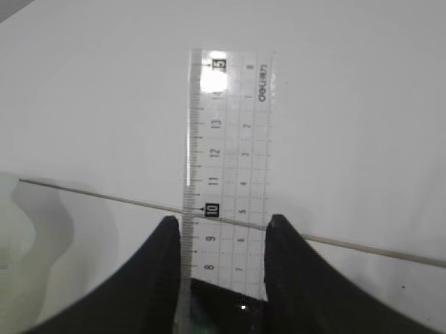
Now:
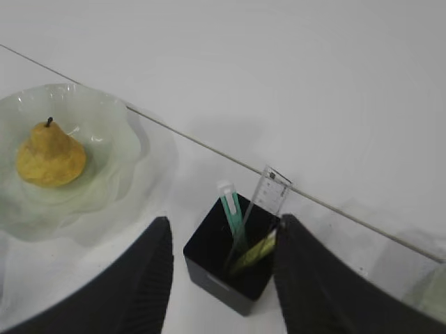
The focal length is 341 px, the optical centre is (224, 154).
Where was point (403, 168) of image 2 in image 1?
out of view
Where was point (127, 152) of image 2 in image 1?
[21, 249]
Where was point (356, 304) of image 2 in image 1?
on the gripper
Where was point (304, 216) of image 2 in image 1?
hidden
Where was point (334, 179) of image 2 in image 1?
[373, 204]
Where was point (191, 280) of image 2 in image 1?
out of view
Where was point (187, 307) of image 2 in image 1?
out of view
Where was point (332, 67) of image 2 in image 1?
[313, 63]
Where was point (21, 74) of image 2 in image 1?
out of view
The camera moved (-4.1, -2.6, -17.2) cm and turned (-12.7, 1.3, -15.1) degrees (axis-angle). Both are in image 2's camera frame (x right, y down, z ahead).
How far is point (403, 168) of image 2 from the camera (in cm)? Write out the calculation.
In image 1: out of view, so can't triangulate
Depth ≈ 45.5 cm
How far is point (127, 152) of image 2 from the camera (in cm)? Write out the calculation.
In image 1: (21, 249)
Lens distortion: small
With the camera's turn undone = (21, 249) rotated by (12.7, -1.3, 15.1) degrees = (7, 117)
Disparity in x = 7 - 127 = -120 px
Pixels from centre = 7 - 224 = -217 px
Depth = (focal length · move right - pixels from centre · move ahead) / disparity = (341 · (-4.1) - (-217) · (-17.2)) / (-120) = (-1398.1 - 3732.4) / (-120) = -5130.5 / (-120) = 42.8 cm
